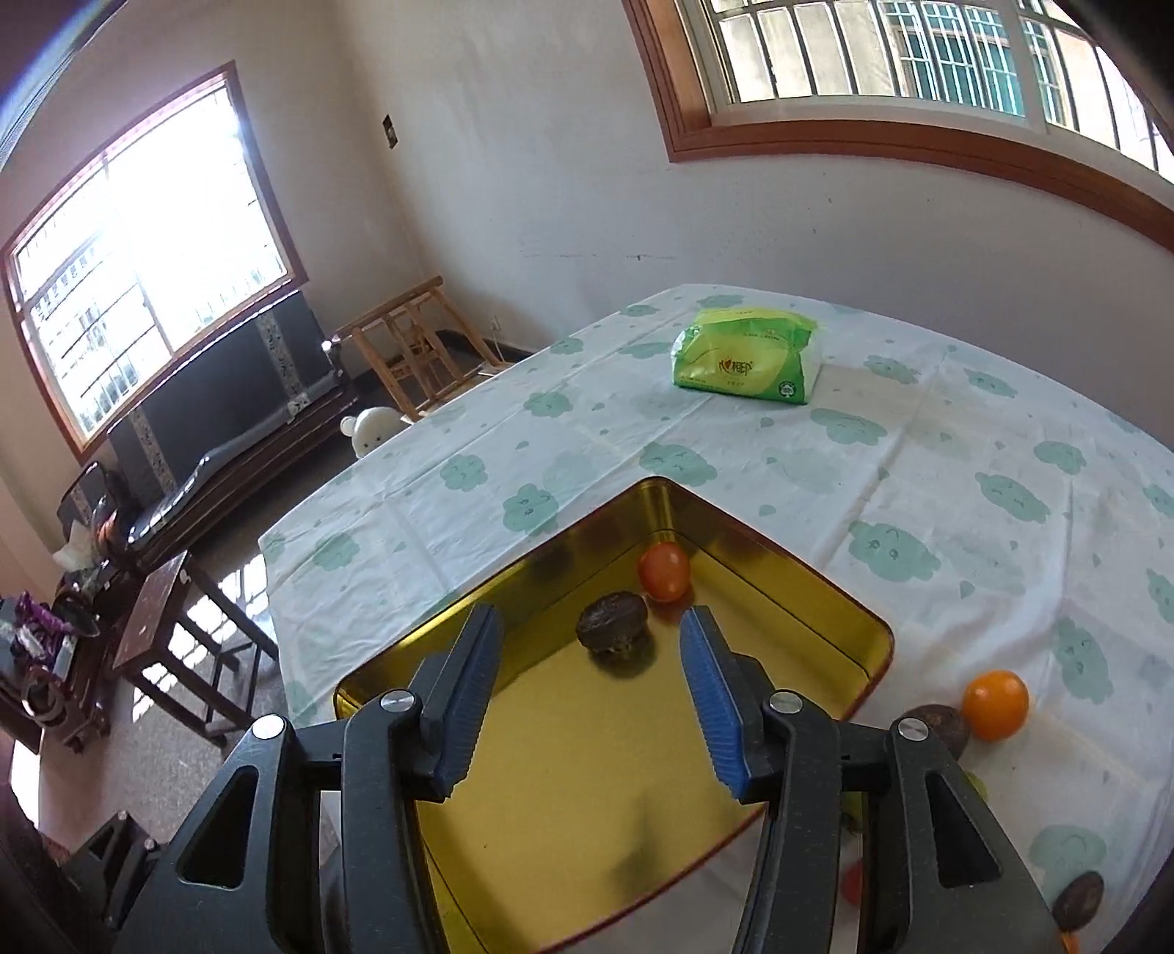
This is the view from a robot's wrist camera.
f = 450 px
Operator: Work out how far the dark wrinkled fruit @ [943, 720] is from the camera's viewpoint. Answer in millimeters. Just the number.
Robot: 137
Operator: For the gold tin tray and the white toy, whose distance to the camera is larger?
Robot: white toy
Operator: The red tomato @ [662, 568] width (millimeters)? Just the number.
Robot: 29
